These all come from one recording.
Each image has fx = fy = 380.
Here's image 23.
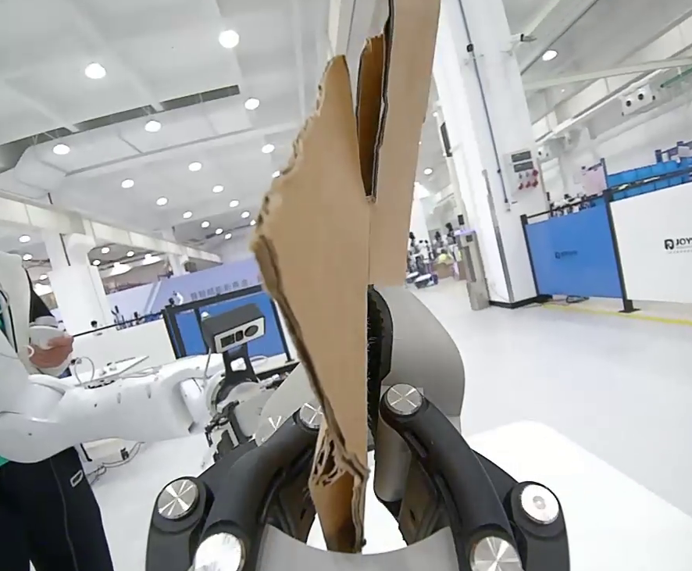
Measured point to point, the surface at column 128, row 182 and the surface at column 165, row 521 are 6.8 metres apart.
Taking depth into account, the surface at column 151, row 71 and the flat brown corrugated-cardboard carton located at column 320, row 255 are 4.9 metres apart.
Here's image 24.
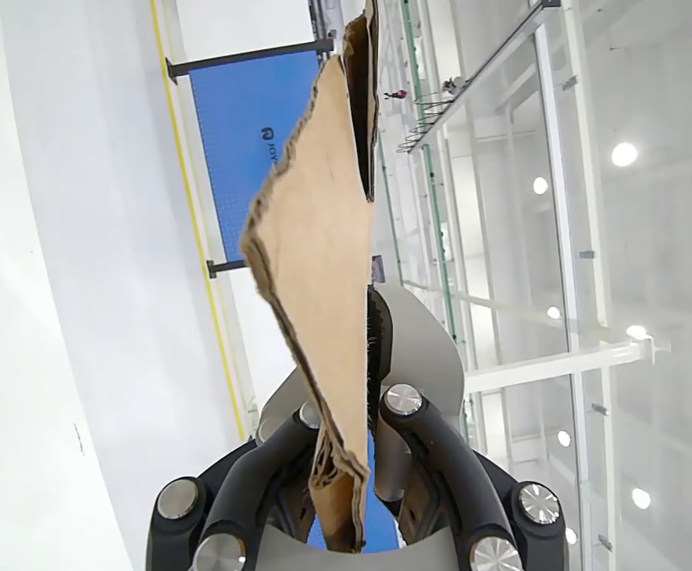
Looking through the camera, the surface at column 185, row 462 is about 1.9 metres away.
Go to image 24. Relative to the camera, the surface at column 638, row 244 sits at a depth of 3.3 metres.
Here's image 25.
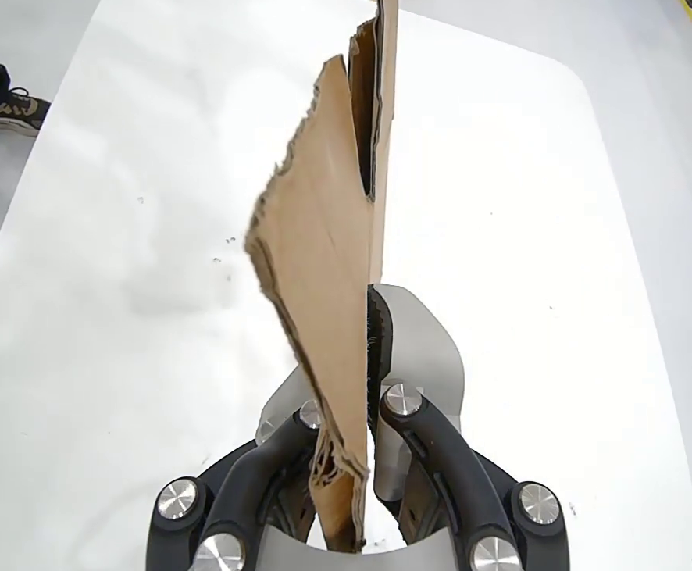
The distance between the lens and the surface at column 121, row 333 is 0.3 metres.
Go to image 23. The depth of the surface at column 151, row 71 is 4.0 metres.
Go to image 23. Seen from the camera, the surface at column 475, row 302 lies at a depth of 5.1 metres.
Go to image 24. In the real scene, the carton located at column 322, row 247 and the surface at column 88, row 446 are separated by 0.5 metres, point to point.
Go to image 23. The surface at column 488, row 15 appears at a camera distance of 3.7 metres.
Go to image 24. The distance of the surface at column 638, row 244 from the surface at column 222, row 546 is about 4.2 metres.
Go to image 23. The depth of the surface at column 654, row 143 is 4.5 metres.
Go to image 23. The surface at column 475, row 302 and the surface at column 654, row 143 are 3.1 metres apart.
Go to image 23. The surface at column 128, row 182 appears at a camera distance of 5.8 metres.
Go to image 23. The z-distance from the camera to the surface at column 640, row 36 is 4.4 metres.
